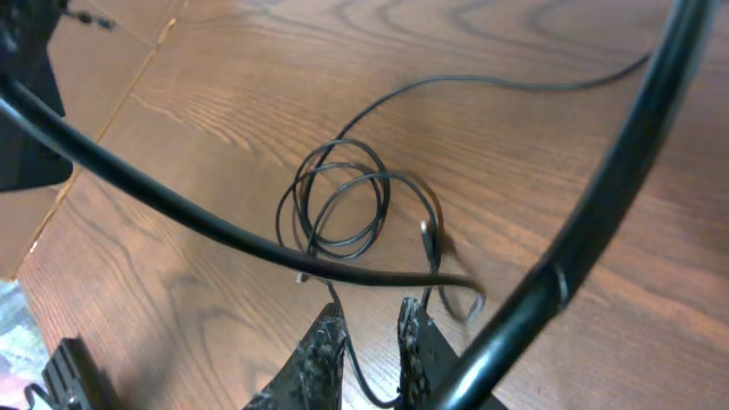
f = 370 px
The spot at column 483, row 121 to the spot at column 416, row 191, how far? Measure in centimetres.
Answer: That's roughly 9.6 centimetres.
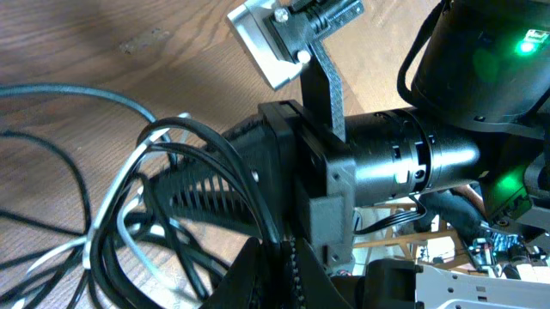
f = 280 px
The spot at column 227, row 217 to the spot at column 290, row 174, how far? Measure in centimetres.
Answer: That's roughly 4.2 centimetres.
